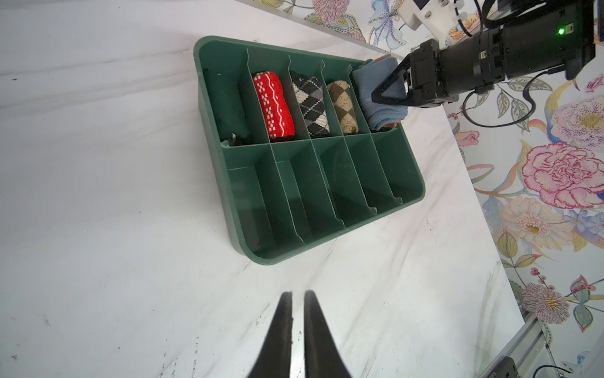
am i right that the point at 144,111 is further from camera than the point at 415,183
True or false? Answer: false
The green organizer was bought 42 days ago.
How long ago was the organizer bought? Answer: 42 days ago
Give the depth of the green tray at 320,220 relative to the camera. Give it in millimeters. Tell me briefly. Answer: I'd estimate 288 mm.
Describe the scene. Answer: A green divided organizer sits on a white marble-patterned table, with rolled fabric items that look like socks in its upper row and an empty lower row. A black robot gripper reaches in from the upper right over a blue-grey item. Floral-patterned material is visible beyond the table's edge, and the tips of another gripper show at the bottom.
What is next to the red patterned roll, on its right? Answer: A black, grey and white argyle-patterned roll is to its right, in the next compartment.
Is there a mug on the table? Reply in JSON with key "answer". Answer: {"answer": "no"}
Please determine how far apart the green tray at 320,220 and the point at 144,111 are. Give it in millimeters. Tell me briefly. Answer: Estimated: 254 mm.
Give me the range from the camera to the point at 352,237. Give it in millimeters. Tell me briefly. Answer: About 352 mm from the camera.
